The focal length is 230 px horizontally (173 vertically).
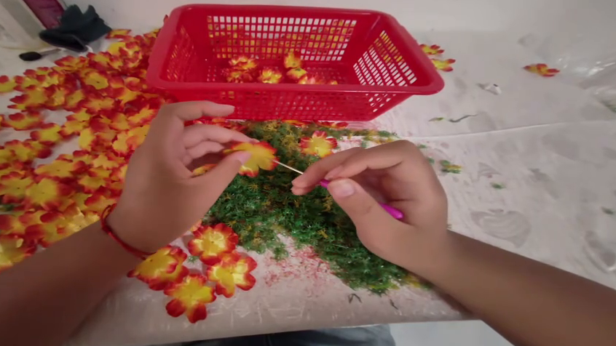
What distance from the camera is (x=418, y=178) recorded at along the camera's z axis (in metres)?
0.16

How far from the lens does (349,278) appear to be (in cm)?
25.3

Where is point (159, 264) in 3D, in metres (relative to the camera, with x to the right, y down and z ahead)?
(-0.145, 0.122, 0.197)

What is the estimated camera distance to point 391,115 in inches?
16.51

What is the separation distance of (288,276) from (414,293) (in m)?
0.13

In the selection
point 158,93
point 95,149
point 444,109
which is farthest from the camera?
point 444,109

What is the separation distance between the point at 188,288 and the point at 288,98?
338mm

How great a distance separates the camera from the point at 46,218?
18.1 cm

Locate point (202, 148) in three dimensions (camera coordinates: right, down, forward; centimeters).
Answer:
(-9.8, -3.1, 19.8)

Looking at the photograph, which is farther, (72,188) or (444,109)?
(444,109)

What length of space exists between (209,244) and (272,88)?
25.0cm

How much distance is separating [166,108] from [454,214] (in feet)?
1.18

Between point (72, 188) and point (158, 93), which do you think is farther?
point (158, 93)

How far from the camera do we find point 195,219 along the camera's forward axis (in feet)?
0.54

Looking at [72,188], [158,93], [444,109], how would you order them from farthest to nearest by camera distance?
[444,109] → [158,93] → [72,188]

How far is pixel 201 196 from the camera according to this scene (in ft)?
0.54

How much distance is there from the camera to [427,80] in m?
0.32

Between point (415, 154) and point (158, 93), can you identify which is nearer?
point (415, 154)

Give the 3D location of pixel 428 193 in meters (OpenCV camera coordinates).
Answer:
(0.073, 0.017, 0.169)

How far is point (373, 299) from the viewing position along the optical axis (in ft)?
0.82

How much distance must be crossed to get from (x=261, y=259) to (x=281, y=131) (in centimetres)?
21.3

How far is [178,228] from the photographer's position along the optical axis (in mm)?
156

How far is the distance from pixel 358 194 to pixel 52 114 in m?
0.44
